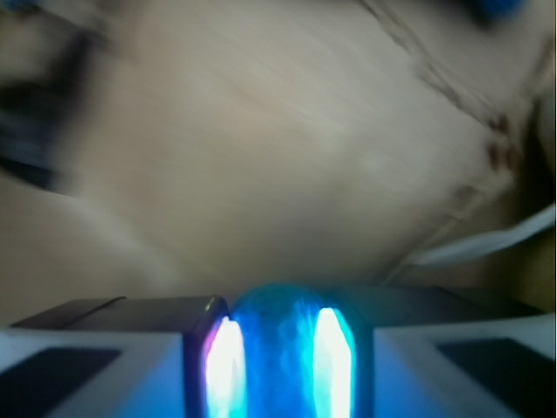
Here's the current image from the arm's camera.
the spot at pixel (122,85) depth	8.3 centimeters
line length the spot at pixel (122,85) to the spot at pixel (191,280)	6.3 centimeters
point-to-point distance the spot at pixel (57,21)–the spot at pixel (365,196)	9.6 centimeters
